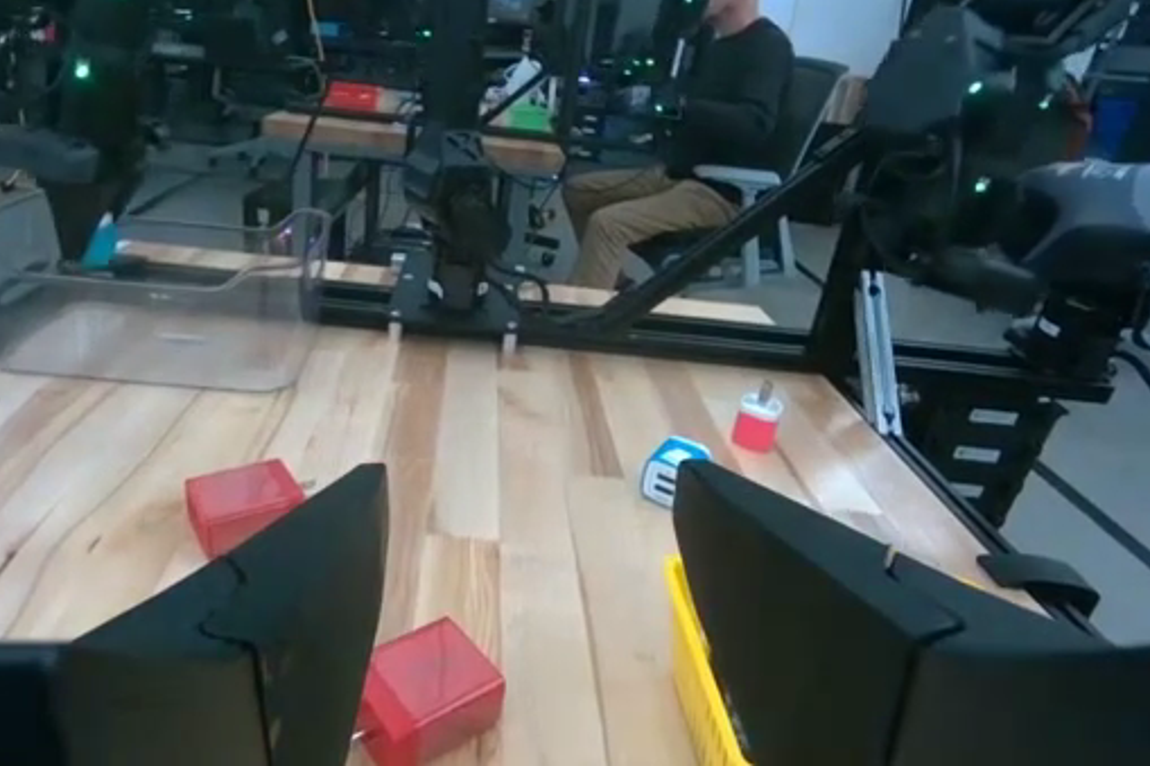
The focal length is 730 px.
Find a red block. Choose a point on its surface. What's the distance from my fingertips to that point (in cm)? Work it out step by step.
Where the fingertips would meet: pixel (542, 495), depth ≈ 11.0 cm
Red block: pixel (240, 498), depth ≈ 40.3 cm
Ahead = object depth − fingertip depth = 40.3 − 11.0 = 29.3 cm
Right of the fingertips ≈ -13.9 cm
Down from the fingertips ≈ 5.3 cm
Distance = √(ahead² + right² + down²) = √(29.3² + (-13.9)² + 5.3²) = 32.9 cm
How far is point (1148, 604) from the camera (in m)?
1.87
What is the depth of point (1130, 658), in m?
0.04
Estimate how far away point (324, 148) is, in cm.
202.6
